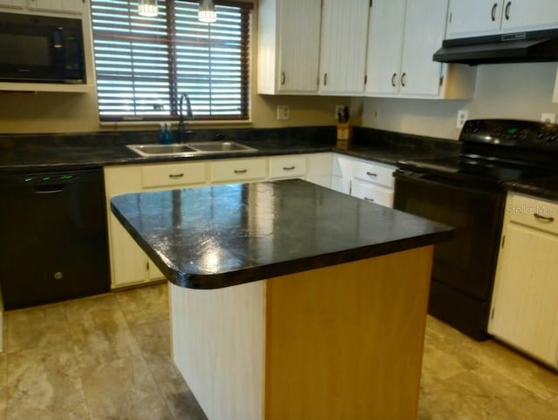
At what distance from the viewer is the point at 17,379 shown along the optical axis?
2186 millimetres

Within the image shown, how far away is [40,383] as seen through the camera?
2.16 m

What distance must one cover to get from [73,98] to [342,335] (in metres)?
2.68

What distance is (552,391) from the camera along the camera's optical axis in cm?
219

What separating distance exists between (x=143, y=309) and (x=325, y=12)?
8.58 feet

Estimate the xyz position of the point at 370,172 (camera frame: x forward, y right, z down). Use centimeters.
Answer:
(332, 66, -27)

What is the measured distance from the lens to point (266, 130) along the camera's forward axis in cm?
402

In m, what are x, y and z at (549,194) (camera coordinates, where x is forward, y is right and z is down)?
(2.17, 1.28, -0.07)

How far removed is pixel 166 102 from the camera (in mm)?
3600

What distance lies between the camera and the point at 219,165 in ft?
10.6

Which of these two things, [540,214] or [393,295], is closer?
[393,295]

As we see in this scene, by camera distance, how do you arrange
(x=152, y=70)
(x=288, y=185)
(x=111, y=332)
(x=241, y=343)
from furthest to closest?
(x=152, y=70), (x=111, y=332), (x=288, y=185), (x=241, y=343)

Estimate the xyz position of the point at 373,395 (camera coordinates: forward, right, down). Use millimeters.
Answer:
(1598, 328, 643)

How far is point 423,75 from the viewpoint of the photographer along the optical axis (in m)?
3.09

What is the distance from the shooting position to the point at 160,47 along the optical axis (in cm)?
348

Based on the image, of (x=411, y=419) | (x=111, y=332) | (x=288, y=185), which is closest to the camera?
(x=411, y=419)

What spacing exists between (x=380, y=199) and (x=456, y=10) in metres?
1.28

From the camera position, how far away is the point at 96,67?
10.8ft

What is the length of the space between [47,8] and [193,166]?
1.26 meters

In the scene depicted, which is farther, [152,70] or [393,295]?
[152,70]

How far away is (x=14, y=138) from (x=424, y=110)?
293 cm

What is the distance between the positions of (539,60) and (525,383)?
174cm

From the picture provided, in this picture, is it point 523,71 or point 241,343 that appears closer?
point 241,343
